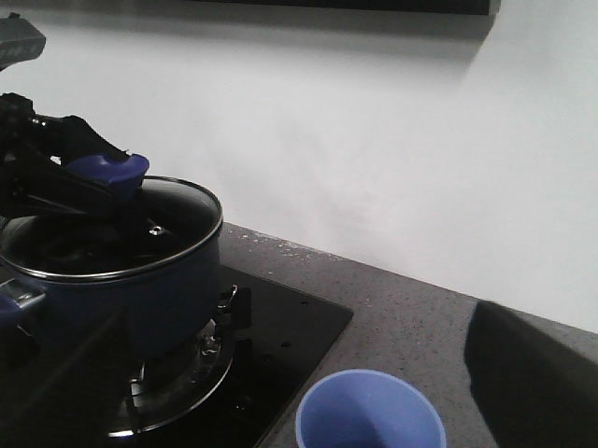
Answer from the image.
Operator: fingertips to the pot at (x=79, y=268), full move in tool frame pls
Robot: Go 0.149 m to the left, 0.073 m down and 0.184 m forward.
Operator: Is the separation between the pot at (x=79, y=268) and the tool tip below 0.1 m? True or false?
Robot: False
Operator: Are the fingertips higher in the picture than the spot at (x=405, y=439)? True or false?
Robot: True.
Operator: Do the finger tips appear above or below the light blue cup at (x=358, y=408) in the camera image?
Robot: In the camera image, the finger tips are above the light blue cup at (x=358, y=408).
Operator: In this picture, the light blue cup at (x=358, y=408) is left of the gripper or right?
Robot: Right, no doubt.
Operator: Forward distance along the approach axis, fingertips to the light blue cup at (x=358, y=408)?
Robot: Roughly 0.137 m ahead of the tips.
